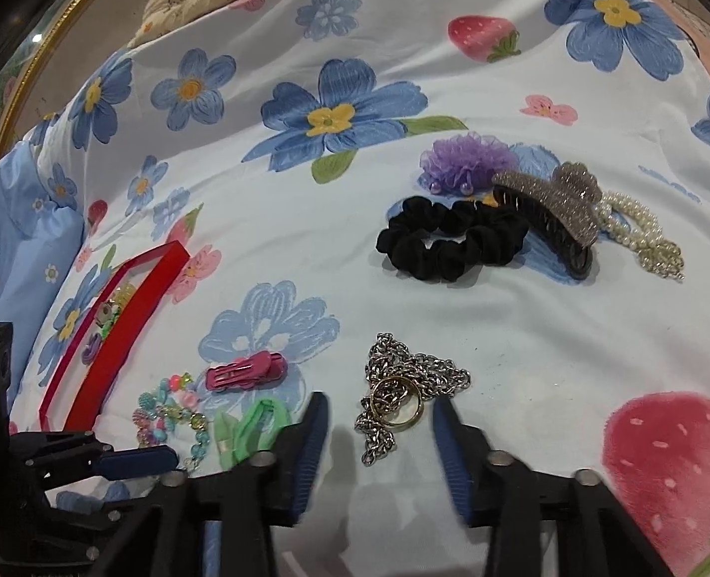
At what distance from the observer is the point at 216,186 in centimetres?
41.1

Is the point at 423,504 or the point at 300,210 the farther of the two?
the point at 300,210

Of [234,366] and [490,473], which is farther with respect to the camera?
[234,366]

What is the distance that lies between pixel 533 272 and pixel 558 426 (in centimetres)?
8.3

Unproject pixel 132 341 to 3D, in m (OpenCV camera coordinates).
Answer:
(-0.229, 0.046, 0.251)

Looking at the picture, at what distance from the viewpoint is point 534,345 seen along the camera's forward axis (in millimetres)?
125

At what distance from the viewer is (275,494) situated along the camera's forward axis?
0.213 ft

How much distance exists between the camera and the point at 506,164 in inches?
8.02

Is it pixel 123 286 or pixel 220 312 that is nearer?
pixel 220 312

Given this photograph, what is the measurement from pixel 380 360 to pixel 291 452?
0.079 m

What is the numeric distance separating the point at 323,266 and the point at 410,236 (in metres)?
0.066

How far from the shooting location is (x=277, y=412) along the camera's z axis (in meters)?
0.138

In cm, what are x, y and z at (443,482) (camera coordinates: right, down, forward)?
(3.3, 7.4, 9.8)

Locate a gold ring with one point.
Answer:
(397,406)

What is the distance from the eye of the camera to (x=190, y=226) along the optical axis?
0.368 m

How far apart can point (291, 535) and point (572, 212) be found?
219mm

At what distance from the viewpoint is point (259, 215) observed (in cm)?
30.6

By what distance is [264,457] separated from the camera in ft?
0.247
